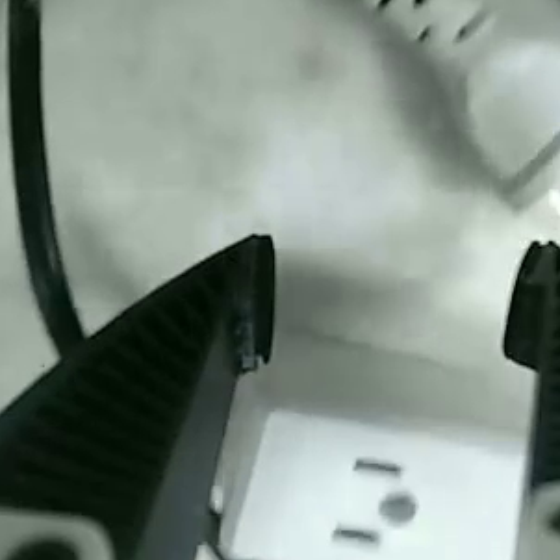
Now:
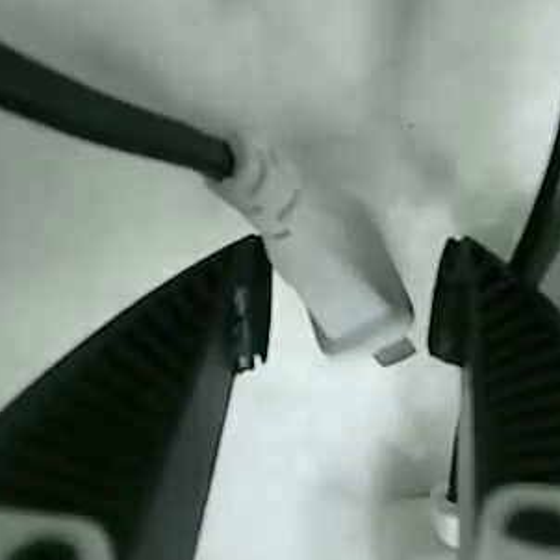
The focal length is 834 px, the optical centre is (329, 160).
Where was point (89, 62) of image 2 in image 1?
out of view
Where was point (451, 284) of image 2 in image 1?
on the gripper
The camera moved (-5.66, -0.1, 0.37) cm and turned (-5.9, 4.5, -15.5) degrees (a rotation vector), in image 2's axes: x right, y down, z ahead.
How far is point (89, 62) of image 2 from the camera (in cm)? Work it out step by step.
In image 1: out of view, so can't triangulate
Estimated depth ≈ 12.3 cm
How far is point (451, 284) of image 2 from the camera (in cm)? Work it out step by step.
In image 1: it moves with the camera, so can't triangulate
Estimated depth ≈ 12.0 cm
